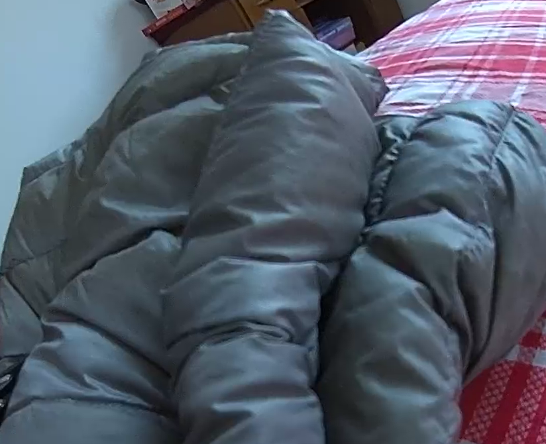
camera-nearest of the surface at x=85, y=15 and the surface at x=224, y=195: The surface at x=224, y=195
viewer distance to the jacket at x=271, y=260: 0.09 metres
more distant of the surface at x=444, y=370 / the surface at x=184, y=50: The surface at x=184, y=50
distance from camera to the surface at x=209, y=290: 0.09 metres
the surface at x=228, y=358 depth value: 0.08 metres
d(the surface at x=444, y=370, the jacket at x=271, y=260): 0.05 metres
viewer distance to the surface at x=422, y=377: 0.08 metres
